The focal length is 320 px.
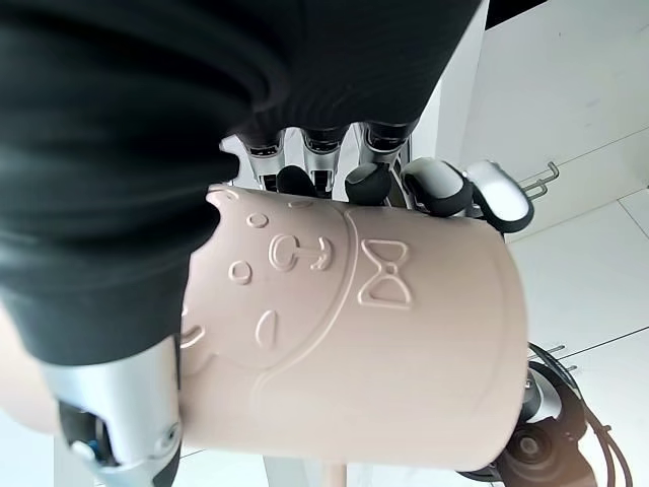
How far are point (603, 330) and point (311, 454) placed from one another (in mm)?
1140

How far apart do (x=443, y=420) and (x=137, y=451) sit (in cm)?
8.6

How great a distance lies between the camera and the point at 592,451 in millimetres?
246

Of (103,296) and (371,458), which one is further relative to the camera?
(371,458)

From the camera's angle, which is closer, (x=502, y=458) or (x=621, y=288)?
(x=502, y=458)

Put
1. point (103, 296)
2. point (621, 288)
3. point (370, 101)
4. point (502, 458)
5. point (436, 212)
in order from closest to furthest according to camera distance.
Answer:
point (103, 296) → point (370, 101) → point (436, 212) → point (502, 458) → point (621, 288)

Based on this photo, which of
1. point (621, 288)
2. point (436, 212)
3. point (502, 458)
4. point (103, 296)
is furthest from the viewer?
point (621, 288)

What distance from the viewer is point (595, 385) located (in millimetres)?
866

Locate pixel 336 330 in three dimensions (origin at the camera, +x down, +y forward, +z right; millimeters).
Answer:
(22, 100, 8)

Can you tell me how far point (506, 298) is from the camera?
108 millimetres

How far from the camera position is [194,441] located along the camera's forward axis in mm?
102

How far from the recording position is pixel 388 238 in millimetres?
112

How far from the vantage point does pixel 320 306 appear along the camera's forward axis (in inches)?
3.99

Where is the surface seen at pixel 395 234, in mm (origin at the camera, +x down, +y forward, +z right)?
(-9, 113, 31)

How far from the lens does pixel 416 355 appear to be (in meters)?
0.100

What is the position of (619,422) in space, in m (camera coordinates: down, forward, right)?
(0.429, 0.833, 0.820)

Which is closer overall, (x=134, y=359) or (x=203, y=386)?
(x=134, y=359)

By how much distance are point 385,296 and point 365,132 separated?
0.061 metres

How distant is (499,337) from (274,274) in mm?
76

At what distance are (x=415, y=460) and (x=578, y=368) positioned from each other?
108.2 cm

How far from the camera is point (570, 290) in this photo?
93.3cm

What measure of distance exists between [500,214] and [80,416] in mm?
157

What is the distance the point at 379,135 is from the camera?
4.42 inches
